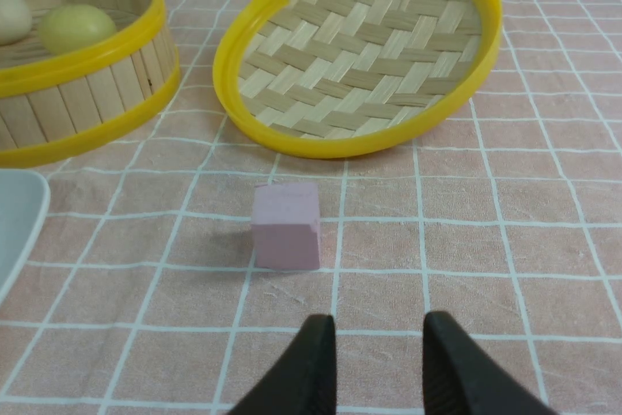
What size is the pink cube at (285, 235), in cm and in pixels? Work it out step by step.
Real size ≈ 4.7 cm
Opposite edges: (285, 183), (285, 269)
Size in the image = 269 - 183 = 86 px
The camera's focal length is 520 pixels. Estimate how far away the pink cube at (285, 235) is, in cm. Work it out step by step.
Distance = focal length · real size / size in the image = 520 · 4.7 / 86 = 28.4 cm
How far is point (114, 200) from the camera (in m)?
0.34
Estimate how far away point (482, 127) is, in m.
0.39
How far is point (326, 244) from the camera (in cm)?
30.2
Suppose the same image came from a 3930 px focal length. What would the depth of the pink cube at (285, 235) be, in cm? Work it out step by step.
Distance = focal length · real size / size in the image = 3930 · 4.7 / 86 = 214.8 cm
